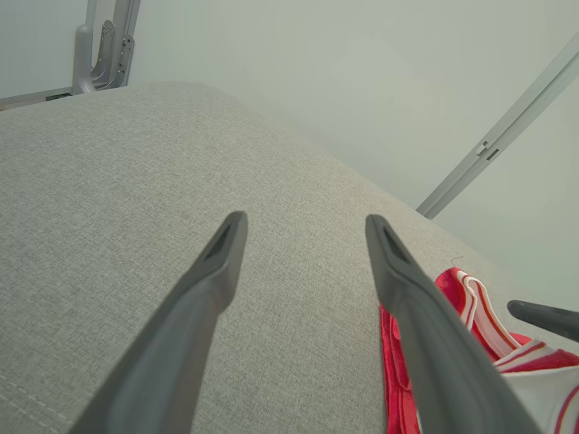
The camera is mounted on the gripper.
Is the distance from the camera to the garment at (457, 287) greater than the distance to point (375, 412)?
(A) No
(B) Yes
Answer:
B
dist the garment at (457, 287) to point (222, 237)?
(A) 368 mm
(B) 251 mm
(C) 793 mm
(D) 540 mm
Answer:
B
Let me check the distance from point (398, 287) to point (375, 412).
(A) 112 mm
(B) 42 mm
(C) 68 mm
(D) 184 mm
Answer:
D
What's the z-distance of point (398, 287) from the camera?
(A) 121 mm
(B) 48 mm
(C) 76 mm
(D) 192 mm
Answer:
C
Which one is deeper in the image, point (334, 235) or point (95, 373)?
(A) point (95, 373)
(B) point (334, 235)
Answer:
B
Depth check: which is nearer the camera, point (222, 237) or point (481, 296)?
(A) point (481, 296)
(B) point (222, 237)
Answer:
B
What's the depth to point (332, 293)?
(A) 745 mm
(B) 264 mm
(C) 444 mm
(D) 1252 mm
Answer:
B
